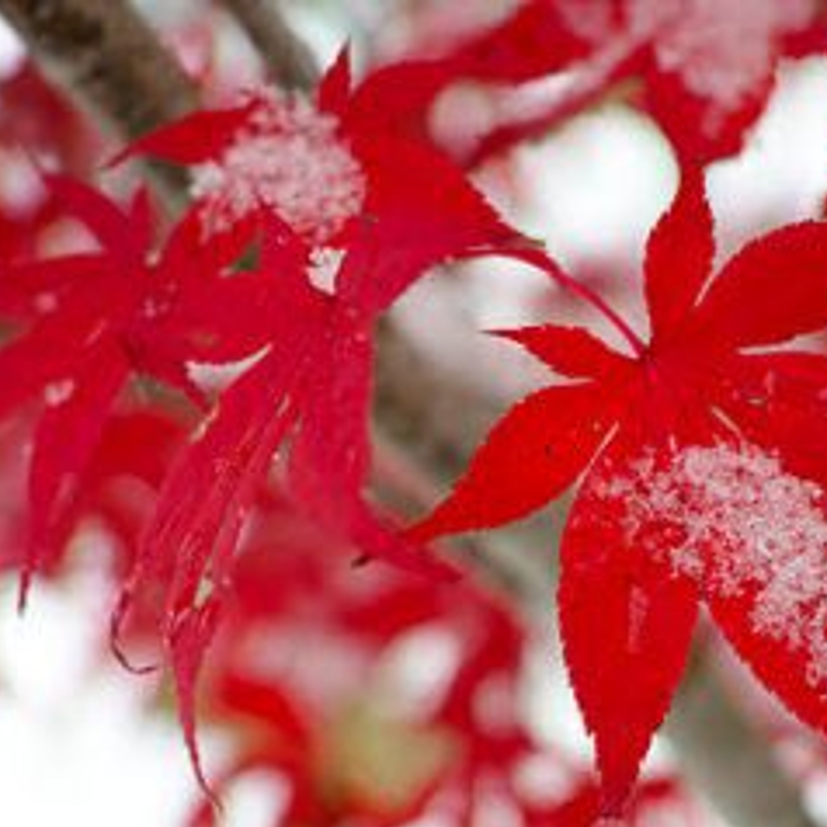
- estimated depth of the red maple leaf at (300, 317): 22.0 cm
